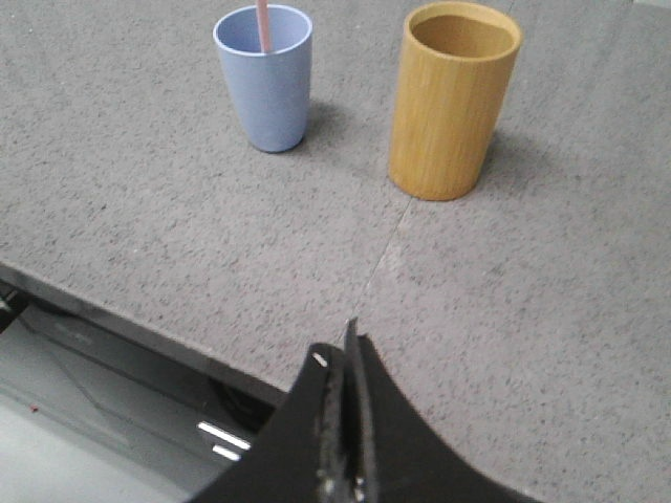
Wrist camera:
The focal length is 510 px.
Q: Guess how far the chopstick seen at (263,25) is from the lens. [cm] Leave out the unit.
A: 38.7
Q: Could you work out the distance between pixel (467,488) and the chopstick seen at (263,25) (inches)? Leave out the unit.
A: 15.0
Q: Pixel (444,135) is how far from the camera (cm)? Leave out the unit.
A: 38.6
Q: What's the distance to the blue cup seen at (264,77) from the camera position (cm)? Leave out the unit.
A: 40.4
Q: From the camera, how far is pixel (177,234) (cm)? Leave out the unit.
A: 41.7
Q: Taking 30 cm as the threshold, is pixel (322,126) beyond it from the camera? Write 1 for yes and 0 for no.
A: 1
